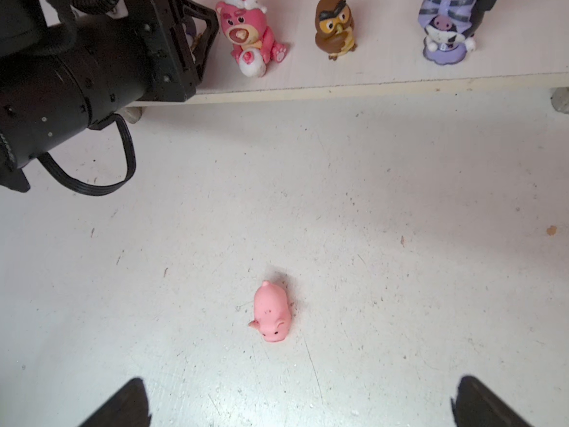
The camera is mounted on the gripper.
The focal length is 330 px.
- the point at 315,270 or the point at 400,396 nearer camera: the point at 400,396
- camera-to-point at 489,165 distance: 10.8 in
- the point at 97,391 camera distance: 14.2 in
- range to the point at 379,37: 10.4 in
